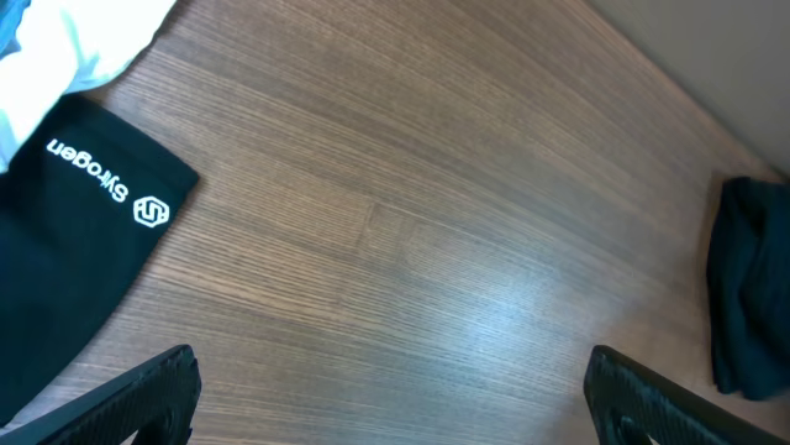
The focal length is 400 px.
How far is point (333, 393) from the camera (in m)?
0.293
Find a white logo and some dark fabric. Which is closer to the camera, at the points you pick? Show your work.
White logo: pixel (152, 210), depth ≈ 23.0 cm
Dark fabric: pixel (749, 239), depth ≈ 48.1 cm
Comparison: 23.0 < 48.1
Closer: white logo
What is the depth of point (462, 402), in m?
0.342
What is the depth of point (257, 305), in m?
0.270
